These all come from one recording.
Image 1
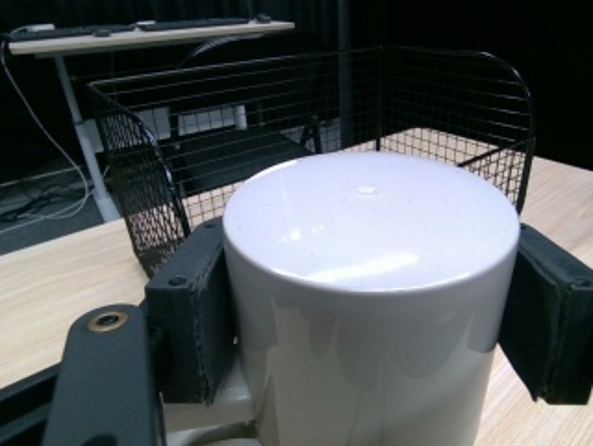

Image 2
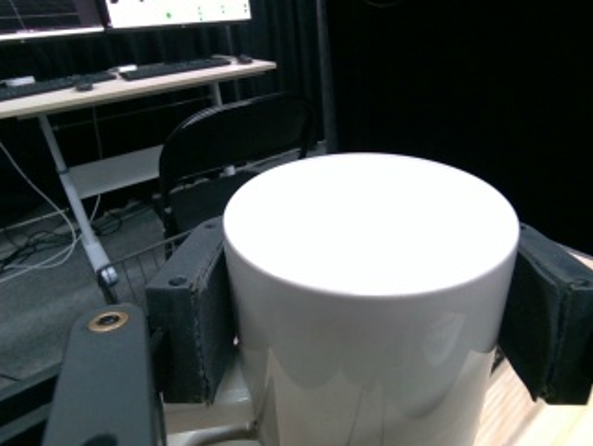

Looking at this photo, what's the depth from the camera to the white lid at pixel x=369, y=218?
Approximately 0.069 meters.
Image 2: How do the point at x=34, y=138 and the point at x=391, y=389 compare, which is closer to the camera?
The point at x=391, y=389.
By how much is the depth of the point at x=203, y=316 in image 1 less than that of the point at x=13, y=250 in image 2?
1.928 meters.
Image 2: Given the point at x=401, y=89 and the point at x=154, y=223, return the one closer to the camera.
The point at x=401, y=89.
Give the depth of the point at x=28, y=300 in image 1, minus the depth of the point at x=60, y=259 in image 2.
-1.576 meters.
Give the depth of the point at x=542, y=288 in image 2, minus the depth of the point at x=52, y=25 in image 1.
-1.685 meters.
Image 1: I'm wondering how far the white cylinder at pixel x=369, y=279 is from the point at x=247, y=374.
Approximately 0.036 meters.
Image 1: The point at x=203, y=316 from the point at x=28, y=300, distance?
Approximately 0.359 meters.
